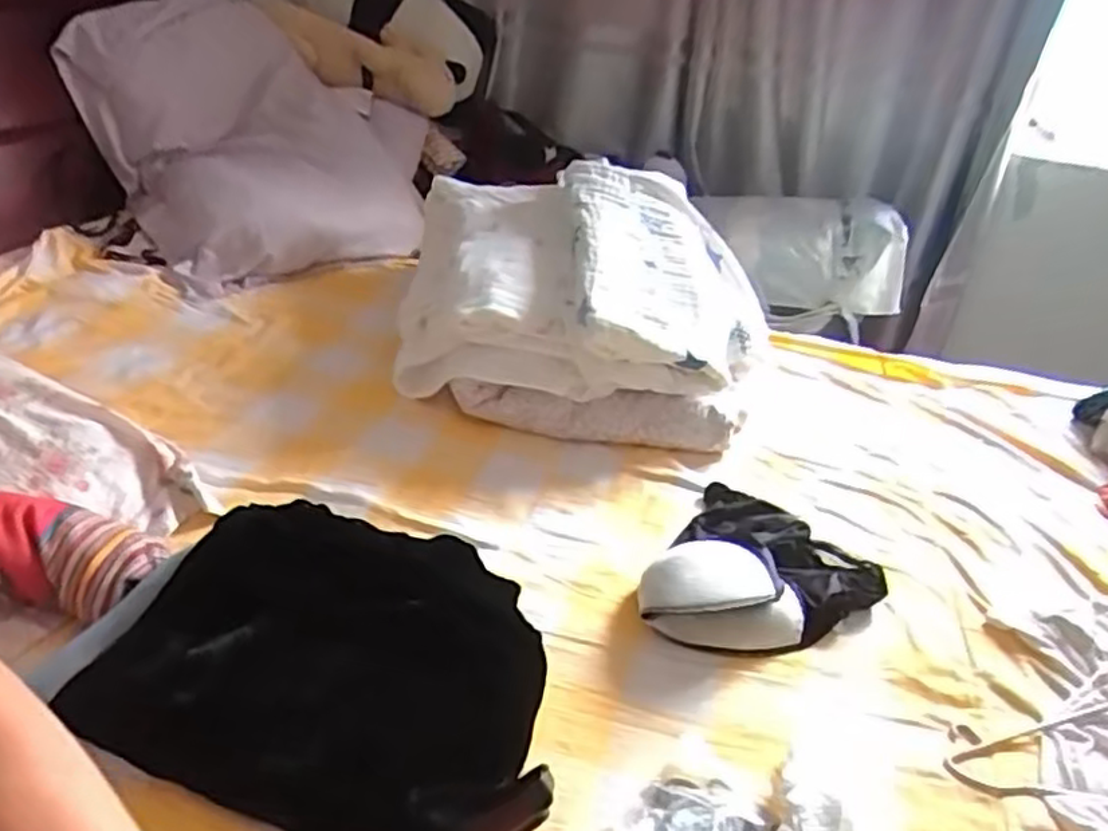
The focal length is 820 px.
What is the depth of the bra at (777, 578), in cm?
80.4
